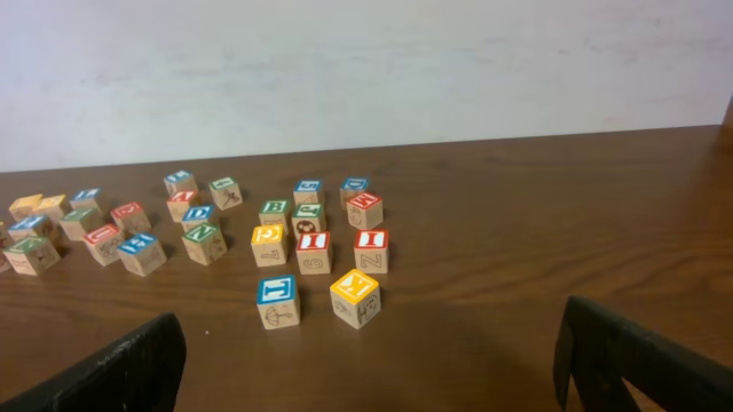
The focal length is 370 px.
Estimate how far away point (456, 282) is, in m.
0.342
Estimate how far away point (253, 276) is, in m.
0.370
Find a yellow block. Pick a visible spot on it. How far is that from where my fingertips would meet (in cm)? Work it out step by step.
Where the fingertips would meet: pixel (362, 340), depth ~ 9.5 cm
Yellow block: pixel (355, 285), depth ~ 30.5 cm
Forward = object depth - fingertip depth = 30.5 - 9.5 = 21.0 cm
Right of the fingertips ~ -0.6 cm
Down from the fingertips ~ 3.2 cm
Distance = sqrt(forward**2 + right**2 + down**2) = sqrt(21.0**2 + (-0.6)**2 + 3.2**2) = 21.3 cm
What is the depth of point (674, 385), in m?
0.062
